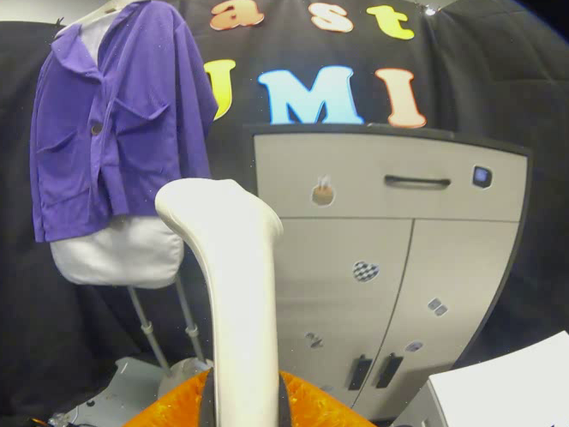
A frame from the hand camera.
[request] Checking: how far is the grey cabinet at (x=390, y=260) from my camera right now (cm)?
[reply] 44.6
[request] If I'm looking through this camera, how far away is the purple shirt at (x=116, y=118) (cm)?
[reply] 39.0
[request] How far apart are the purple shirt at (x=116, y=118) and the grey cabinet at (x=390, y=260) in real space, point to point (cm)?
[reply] 53.6
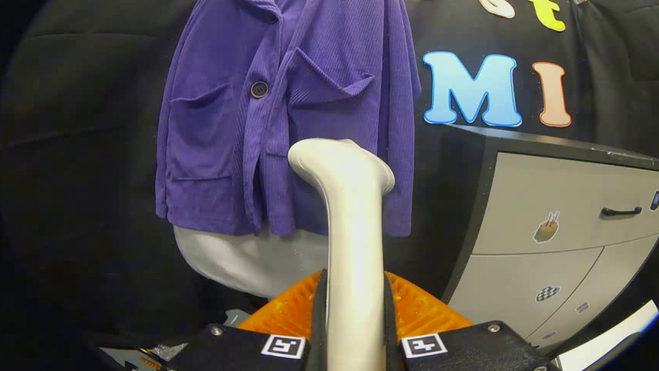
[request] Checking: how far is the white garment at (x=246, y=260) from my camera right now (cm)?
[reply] 29.4
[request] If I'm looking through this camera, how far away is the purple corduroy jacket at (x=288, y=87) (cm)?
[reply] 25.3
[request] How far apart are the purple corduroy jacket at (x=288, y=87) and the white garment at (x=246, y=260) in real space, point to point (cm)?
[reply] 24.1
